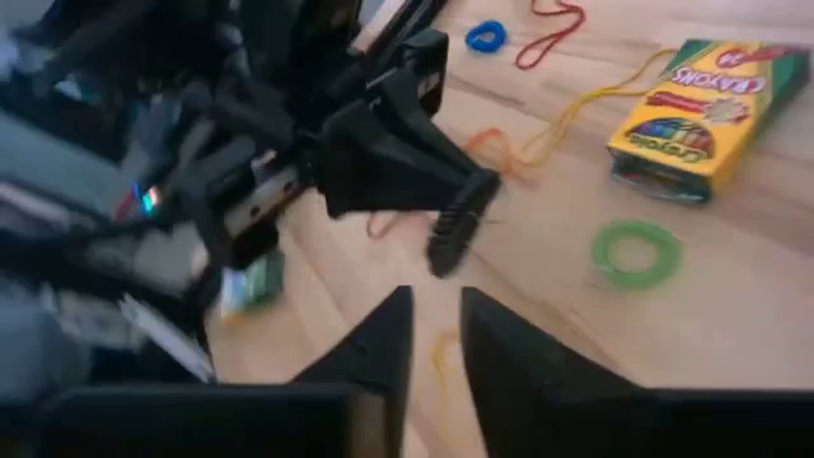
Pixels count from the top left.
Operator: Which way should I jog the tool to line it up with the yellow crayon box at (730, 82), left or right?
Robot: Easy: right.
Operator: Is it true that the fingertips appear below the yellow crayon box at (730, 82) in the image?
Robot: Yes.
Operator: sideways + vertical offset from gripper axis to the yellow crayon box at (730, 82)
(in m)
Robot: Go 0.20m to the right and 0.05m up.
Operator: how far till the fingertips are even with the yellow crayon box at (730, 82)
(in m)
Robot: That'd be 0.18m.
